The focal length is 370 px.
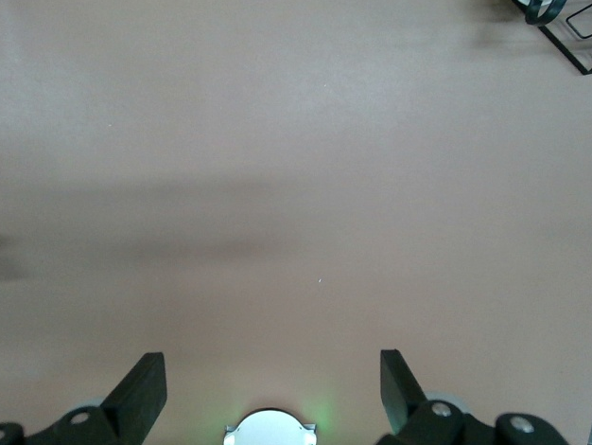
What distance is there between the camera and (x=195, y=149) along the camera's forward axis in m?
0.600

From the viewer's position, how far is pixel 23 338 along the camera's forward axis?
68.1 centimetres

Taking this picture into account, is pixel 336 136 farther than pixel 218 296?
No

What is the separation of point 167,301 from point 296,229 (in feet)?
0.889

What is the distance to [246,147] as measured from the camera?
0.600 meters

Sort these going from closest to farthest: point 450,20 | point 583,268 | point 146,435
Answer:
point 146,435 → point 450,20 → point 583,268

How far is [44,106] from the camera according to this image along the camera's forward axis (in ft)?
1.903

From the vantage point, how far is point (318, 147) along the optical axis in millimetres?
602

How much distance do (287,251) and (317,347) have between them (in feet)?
0.655

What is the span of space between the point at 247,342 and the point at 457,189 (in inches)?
18.43

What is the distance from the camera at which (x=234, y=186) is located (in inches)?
24.26

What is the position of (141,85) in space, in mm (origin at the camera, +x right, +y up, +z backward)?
(-244, 215, -574)

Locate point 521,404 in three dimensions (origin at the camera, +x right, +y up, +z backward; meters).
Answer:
(0.460, -0.372, -0.735)

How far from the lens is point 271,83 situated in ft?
1.890

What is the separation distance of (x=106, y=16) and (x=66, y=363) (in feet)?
2.025

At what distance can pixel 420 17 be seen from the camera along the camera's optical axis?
0.554 m

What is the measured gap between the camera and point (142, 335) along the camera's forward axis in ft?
2.244

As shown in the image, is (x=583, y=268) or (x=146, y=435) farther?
(x=583, y=268)

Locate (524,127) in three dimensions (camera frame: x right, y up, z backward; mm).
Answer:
(377, 157, -597)

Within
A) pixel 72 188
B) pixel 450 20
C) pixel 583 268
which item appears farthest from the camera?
pixel 583 268

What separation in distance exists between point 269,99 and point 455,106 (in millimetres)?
301

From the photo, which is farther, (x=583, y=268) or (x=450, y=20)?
(x=583, y=268)

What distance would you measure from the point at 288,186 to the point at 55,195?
0.395 meters
